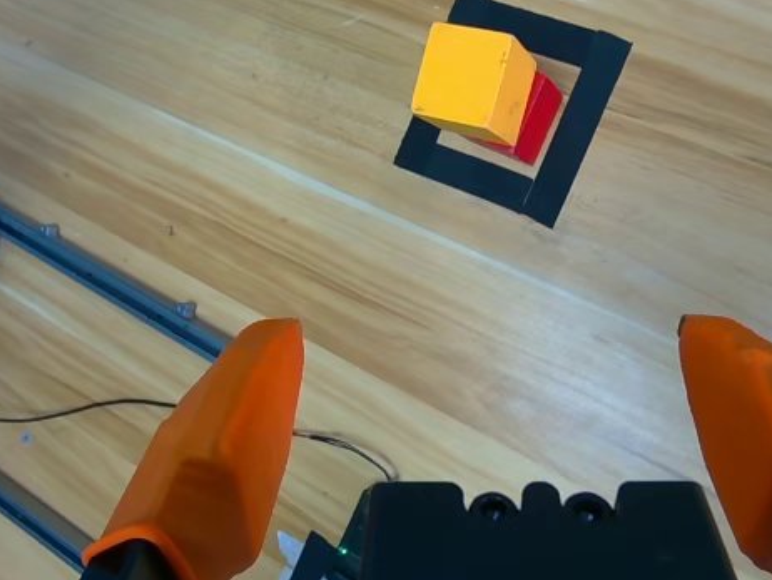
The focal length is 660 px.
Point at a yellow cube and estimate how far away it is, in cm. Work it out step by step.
Location: (475, 79)
Opposite edges: (422, 68), (527, 95)
Size in the image = √((527 - 422)² + (95 - 68)²) = 108 px
Actual size ≈ 4.9 cm
Distance from the camera = focal length · actual size / size in the image = 660 · 4.9 / 108 = 29.9 cm
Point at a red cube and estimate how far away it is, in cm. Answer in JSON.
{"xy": [545, 97], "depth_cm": 32.3}
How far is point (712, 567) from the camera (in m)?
0.072
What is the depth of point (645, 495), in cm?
8.2
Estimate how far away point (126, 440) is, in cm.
45.5
